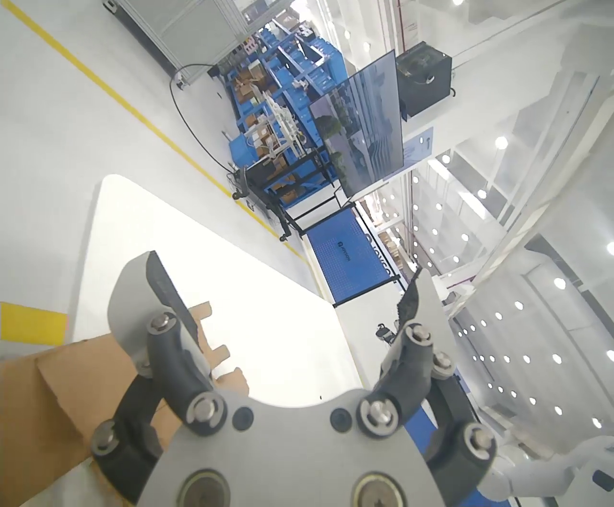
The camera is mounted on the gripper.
**ok so the point at <368, 170> and the point at <291, 83>, which one is further away from the camera in this shot**
The point at <291, 83>

**Which has more distance from the camera: the point at <164, 223> or the point at <459, 191>?**
The point at <459, 191>

**camera to the point at <447, 188> distance pls
Answer in cm.**
481 centimetres

**Determine the distance from the point at <164, 223> to the point at <505, 286>. Answer in cm.**
693 centimetres

**Can you tell how far the point at <315, 223> is from the camera in cm?**
429 centimetres

**What is the direct line distance between the point at <291, 83> and the point at <459, 191> in cm?**
391 centimetres

**Distance, the point at <315, 223> to the point at <447, 188> in cm?**
306 centimetres

**From the viewpoint of this shot, is the point at <505, 286> under 800 centimetres away? Yes or no?**
Yes

